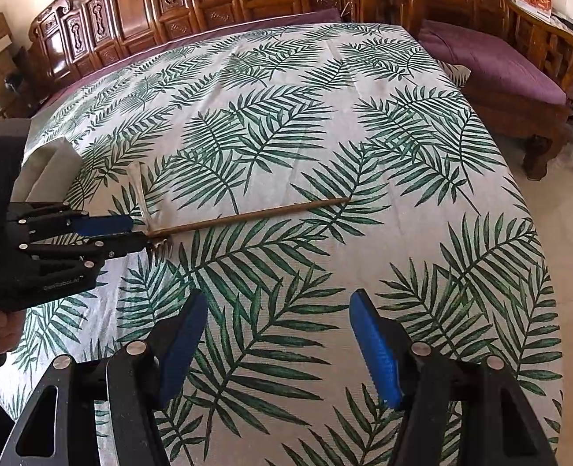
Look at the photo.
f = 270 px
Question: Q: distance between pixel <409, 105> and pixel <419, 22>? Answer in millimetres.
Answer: 483 mm

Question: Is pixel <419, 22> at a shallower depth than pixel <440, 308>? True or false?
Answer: False

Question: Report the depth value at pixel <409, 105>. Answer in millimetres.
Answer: 271 mm

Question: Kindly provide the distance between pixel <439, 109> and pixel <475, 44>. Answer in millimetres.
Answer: 747 mm

